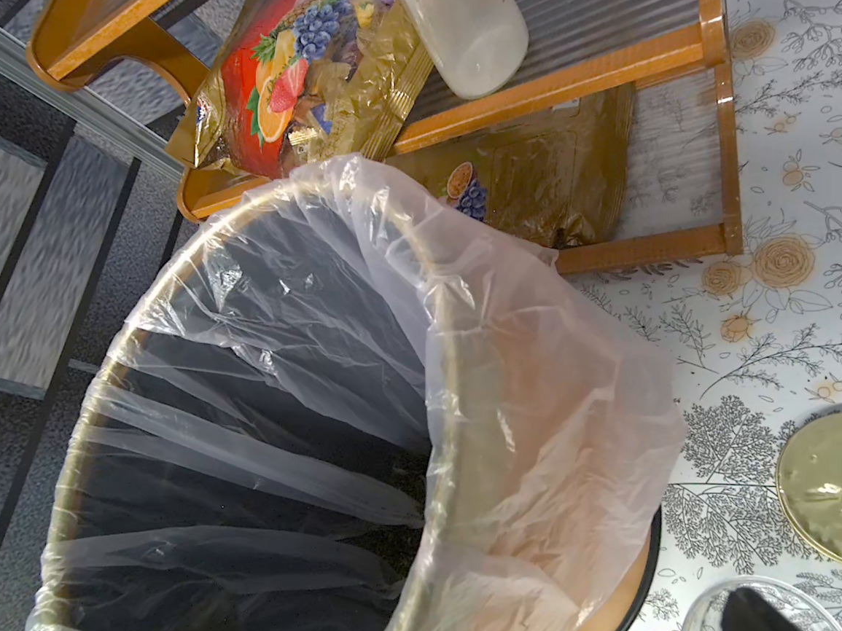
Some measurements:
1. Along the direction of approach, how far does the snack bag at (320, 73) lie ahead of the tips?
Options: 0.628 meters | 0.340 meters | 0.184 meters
0.340 meters
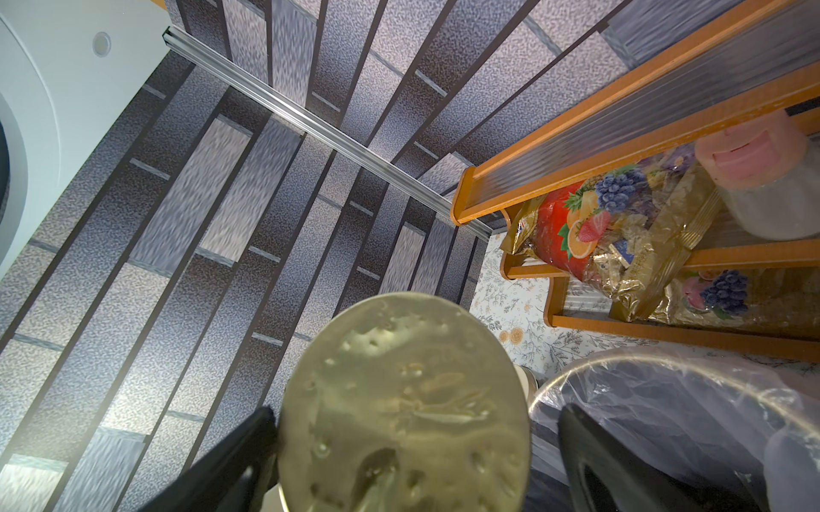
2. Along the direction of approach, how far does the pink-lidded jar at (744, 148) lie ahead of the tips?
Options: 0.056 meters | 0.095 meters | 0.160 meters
0.160 meters
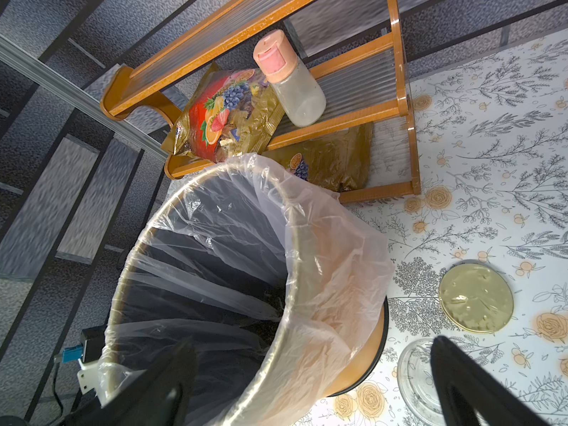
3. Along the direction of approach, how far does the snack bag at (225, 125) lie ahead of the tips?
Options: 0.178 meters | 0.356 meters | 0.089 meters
0.356 meters
